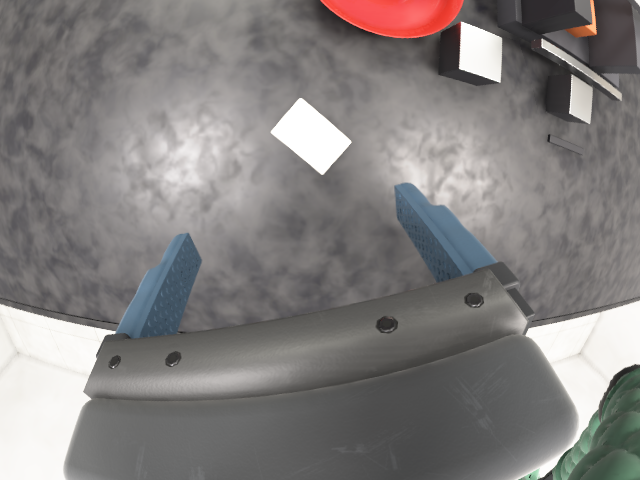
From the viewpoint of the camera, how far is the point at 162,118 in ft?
1.11

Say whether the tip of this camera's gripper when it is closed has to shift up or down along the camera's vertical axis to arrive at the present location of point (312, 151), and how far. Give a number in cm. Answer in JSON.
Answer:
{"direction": "up", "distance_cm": 10.8}

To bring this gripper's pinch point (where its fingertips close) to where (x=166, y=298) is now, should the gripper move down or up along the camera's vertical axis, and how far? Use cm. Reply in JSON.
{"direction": "down", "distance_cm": 3.3}

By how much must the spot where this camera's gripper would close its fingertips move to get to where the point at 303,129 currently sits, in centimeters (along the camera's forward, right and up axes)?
(21.0, -0.7, 13.5)

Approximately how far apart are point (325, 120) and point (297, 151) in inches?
2.16

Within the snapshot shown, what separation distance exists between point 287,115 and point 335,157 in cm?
8.4

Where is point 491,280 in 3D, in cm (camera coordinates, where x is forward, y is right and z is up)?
(6.2, 4.1, -1.0)

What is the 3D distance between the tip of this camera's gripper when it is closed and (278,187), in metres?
0.25

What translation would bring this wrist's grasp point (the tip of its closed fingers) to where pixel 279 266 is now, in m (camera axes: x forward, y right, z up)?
(0.285, -0.046, -0.048)

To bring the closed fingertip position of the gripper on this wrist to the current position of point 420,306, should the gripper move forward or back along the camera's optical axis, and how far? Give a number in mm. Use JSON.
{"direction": "back", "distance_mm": 91}

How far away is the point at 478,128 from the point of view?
382mm

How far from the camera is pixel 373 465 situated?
35 millimetres

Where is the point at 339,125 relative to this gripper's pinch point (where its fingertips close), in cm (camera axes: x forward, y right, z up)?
(21.7, 4.0, 14.3)

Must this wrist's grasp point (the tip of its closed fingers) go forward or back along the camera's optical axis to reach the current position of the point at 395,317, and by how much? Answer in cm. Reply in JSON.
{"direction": "back", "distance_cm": 9.2}

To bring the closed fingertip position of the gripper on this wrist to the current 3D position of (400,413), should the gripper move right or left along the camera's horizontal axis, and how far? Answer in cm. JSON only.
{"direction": "right", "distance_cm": 2.8}

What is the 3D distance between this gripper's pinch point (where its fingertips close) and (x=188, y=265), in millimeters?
58

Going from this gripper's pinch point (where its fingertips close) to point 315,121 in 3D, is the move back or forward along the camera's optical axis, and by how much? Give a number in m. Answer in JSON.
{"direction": "forward", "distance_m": 0.207}

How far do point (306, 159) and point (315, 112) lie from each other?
64 mm

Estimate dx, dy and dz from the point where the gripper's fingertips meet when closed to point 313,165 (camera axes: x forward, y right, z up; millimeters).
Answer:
(229, 6, 90)

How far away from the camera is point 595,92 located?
0.36m
